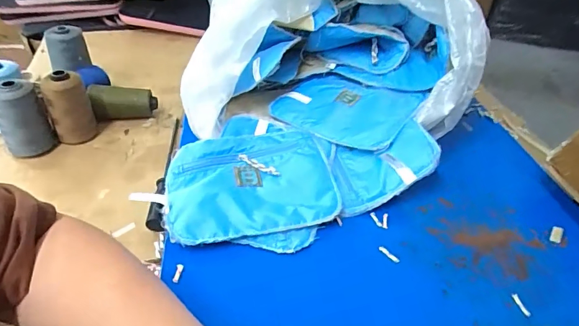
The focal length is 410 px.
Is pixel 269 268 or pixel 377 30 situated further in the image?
pixel 377 30

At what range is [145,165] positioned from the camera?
0.649 m

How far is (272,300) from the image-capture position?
482 mm

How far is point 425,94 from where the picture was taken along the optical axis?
619 mm

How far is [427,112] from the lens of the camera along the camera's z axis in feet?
1.903

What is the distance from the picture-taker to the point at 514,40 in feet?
7.450

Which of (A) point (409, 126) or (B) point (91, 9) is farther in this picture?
(B) point (91, 9)

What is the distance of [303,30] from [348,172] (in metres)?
0.253

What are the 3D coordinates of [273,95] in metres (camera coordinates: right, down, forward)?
(-0.028, -0.115, 0.699)

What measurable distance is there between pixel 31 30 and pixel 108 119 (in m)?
0.515

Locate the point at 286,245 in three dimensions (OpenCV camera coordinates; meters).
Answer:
(-0.003, 0.100, 0.497)

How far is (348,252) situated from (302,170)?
13.2 centimetres

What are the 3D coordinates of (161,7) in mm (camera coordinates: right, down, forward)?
(-308, -374, 986)

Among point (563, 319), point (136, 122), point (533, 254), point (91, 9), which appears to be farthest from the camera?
point (91, 9)

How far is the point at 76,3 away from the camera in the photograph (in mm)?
1022

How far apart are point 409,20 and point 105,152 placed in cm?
54.3

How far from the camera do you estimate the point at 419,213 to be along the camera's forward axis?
1.788 feet

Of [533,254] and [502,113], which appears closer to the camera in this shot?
[533,254]

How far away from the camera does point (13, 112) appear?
60.8cm

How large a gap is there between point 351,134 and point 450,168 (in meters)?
0.152

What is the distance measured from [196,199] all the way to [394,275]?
257mm

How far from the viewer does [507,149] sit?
0.644m

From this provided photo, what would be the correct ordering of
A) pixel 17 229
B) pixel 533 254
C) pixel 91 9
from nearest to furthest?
pixel 17 229 → pixel 533 254 → pixel 91 9
